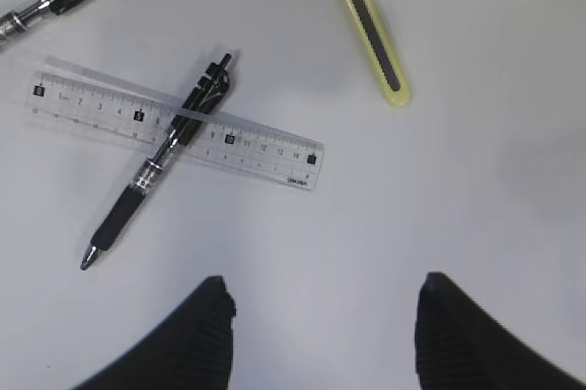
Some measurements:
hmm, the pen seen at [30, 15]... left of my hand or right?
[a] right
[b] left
[b] left

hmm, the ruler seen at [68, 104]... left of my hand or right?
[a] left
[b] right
[a] left

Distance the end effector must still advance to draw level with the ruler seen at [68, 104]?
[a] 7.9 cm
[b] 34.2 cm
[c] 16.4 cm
[c] 16.4 cm

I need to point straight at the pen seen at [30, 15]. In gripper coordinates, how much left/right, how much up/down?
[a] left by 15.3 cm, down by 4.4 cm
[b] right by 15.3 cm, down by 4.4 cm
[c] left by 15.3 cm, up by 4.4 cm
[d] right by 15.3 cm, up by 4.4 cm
[c] left by 15.3 cm, up by 4.4 cm

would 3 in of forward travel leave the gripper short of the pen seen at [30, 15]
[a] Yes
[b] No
[a] Yes

